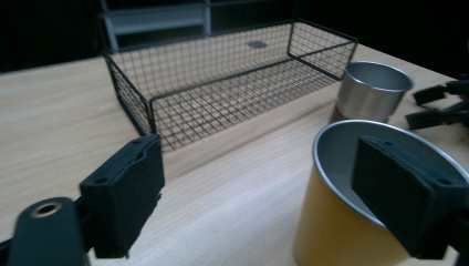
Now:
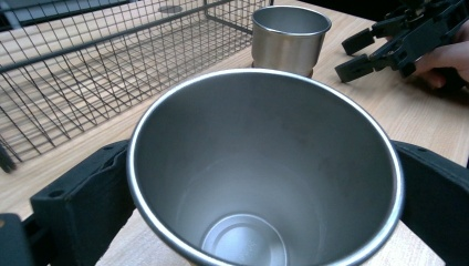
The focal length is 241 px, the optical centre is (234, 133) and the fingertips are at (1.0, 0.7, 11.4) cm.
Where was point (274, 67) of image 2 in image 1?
[357, 111]
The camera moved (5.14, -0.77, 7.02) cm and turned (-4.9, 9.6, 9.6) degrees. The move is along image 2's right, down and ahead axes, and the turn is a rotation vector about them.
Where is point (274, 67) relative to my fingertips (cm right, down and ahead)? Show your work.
Match in image 1: (357, 111)
Lens distortion: small
Without the rotation = (357, 111) rotated by (4.9, -9.6, -9.6) degrees = (305, 76)
Parallax in x = 305 - 274 = 31 px
Pixels from centre = 305 - 234 = 71 px
Depth = (focal length * move right - pixels from centre * move ahead) / parallax = (241 * 5.14 - 71 * 7.02) / 31 = (1238.74 - 498.42) / 31 = 740.32 / 31 = 23.9 cm
Right of the camera = (x - centre x) * depth / focal length = (274 - 234) * 23.9 / 241 = 4.0 cm
Down from the camera = (y - centre y) * depth / focal length = (67 - 133) * 23.9 / 241 = -6.5 cm
Offset = (right, down, depth) - fingertips = (4.0, -6.5, 23.9) - (1.0, 0.7, 11.4) = (3.0, -7.2, 12.5) cm
Between the fingers? no
